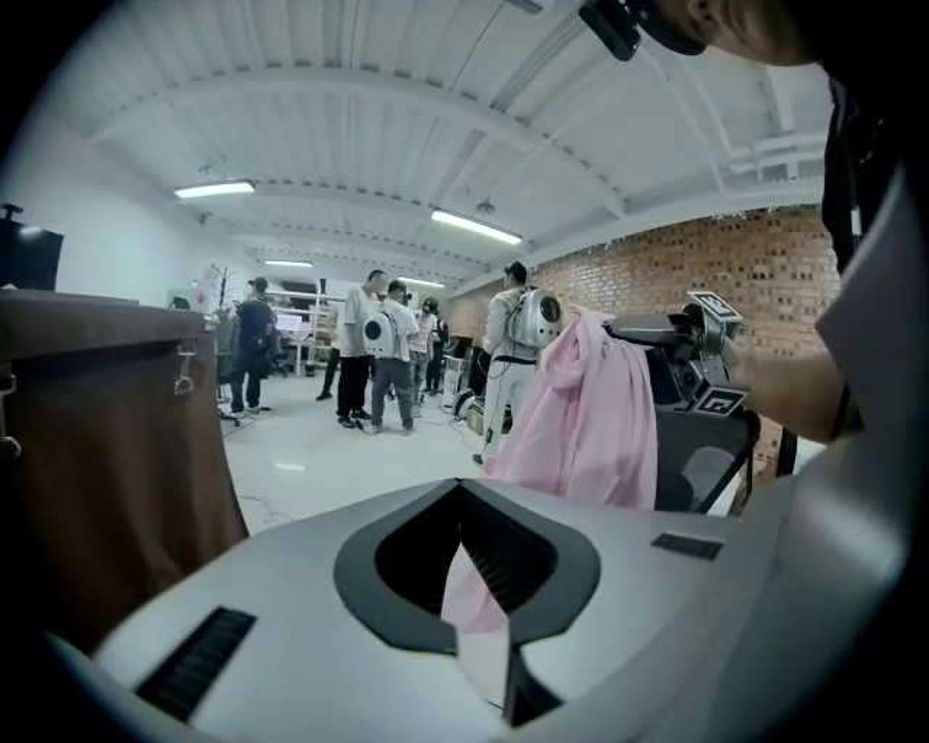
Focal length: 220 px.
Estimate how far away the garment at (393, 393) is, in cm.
245.8
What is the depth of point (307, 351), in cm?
470.7
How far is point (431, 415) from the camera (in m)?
3.094
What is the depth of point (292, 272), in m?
4.647
